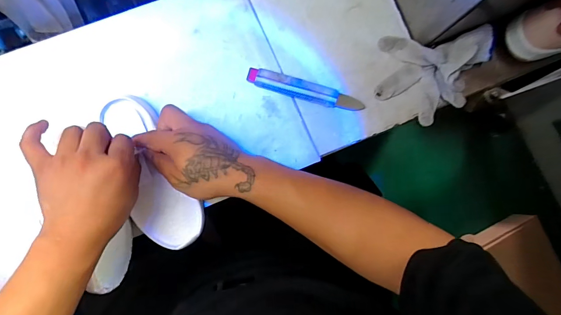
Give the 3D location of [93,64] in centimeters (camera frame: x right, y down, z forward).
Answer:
(-25.7, -12.7, 46.5)

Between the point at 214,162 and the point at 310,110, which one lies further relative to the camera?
the point at 310,110

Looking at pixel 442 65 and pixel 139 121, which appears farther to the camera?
pixel 442 65

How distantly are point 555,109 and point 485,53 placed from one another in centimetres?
67.0

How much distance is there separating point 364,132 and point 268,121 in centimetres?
13.8

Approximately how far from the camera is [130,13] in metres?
0.469

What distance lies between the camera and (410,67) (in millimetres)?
499

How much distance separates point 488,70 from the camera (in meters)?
0.525

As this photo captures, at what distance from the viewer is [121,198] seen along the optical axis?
1.150 feet

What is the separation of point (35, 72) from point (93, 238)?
27.4 cm

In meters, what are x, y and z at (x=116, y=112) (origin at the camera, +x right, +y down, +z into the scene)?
(-0.207, -0.056, 0.426)

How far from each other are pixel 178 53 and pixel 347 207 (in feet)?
1.025

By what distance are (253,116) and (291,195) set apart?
0.492ft

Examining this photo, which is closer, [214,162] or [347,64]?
[214,162]

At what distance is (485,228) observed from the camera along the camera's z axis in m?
1.171

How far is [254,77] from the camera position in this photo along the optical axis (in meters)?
0.472

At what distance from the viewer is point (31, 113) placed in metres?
0.460

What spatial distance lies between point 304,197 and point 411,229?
0.377 feet

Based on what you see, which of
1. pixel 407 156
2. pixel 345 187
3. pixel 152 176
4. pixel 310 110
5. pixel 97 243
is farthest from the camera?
pixel 407 156

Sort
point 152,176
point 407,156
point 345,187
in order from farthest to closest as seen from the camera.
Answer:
1. point 407,156
2. point 152,176
3. point 345,187

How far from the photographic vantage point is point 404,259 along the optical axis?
0.327m

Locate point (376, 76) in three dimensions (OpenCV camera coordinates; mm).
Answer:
(139, -117, 499)

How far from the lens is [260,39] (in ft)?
1.601
